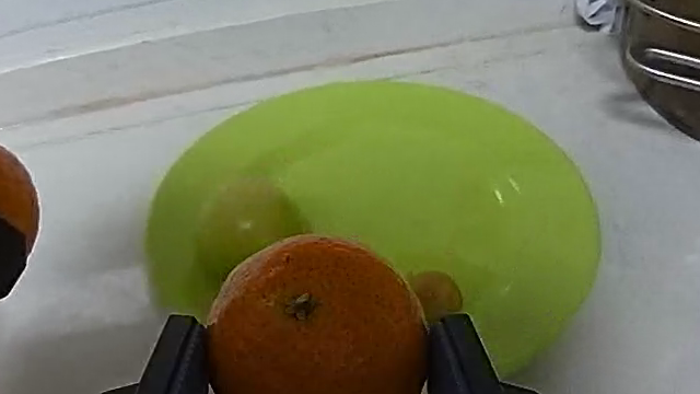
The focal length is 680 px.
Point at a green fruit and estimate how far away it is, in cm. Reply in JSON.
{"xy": [249, 215], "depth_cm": 29.1}
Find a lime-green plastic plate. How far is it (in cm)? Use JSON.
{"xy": [426, 174], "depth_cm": 36.7}
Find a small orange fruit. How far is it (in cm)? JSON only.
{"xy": [316, 327], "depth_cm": 10.8}
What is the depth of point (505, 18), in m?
0.486
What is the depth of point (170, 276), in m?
0.302
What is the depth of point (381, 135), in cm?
39.1
